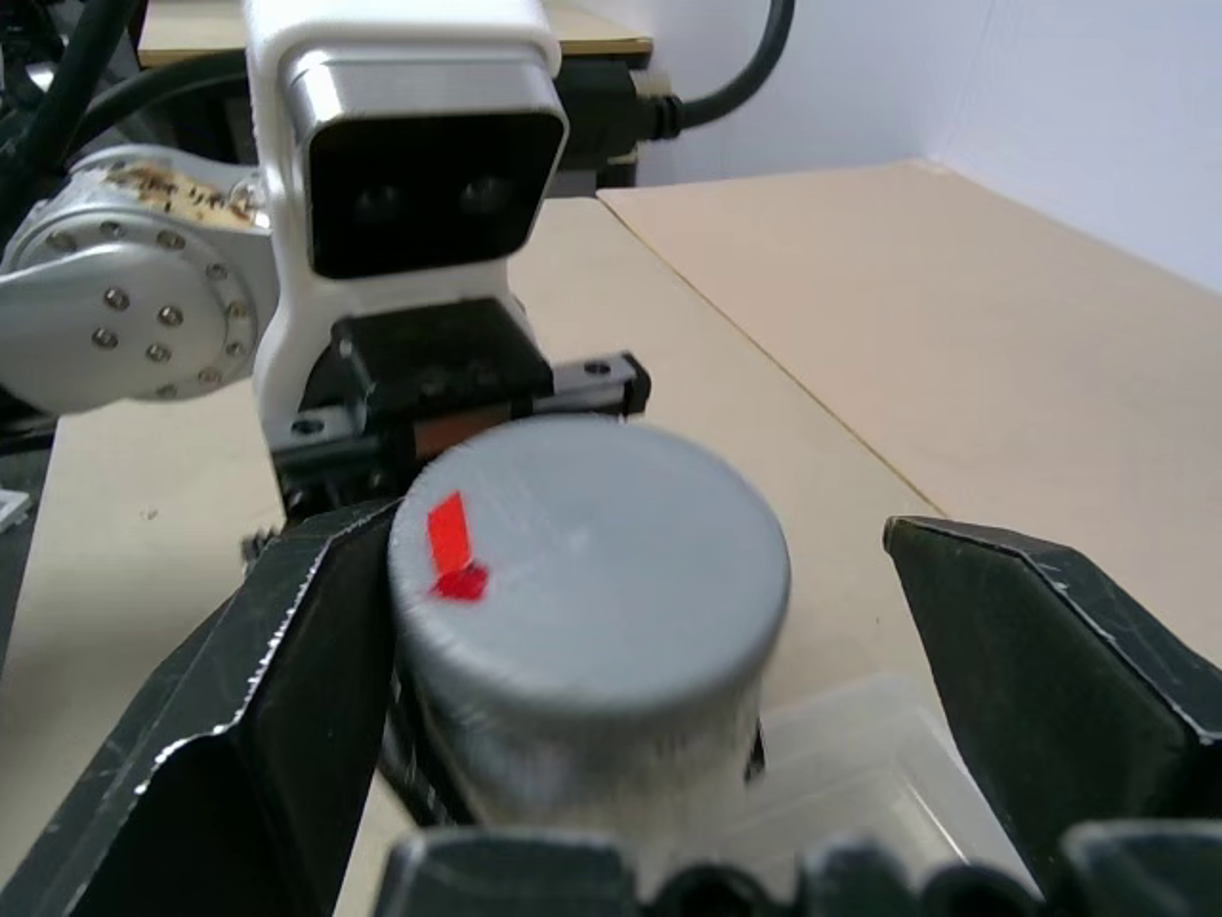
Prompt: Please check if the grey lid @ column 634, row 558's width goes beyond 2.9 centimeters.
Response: Yes.

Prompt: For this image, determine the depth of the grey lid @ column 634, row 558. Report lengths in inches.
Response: Approx. 3.4 inches.

